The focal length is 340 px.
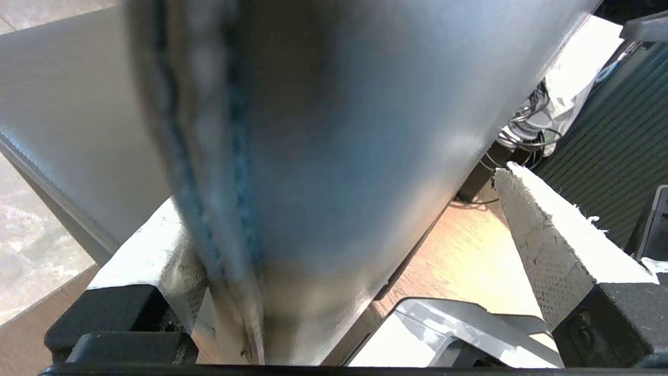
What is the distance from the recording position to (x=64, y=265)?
2.412ft

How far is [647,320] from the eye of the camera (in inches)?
2.59

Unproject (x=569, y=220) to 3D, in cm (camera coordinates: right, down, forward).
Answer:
(6.5, 0.8, 9.1)

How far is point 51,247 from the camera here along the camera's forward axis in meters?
0.751

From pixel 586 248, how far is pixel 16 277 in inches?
38.14

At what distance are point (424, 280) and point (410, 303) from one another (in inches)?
11.75

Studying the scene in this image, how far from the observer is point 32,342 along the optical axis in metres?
0.641

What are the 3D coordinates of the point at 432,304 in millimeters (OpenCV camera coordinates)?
(170, 192, 572)

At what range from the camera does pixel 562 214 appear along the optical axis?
94mm

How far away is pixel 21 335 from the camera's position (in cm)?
64.4

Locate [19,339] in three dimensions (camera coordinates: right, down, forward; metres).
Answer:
(-0.599, 0.282, 0.640)

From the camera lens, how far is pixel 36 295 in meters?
0.689

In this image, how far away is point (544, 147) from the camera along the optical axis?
2.847ft

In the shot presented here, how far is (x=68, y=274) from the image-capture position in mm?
724
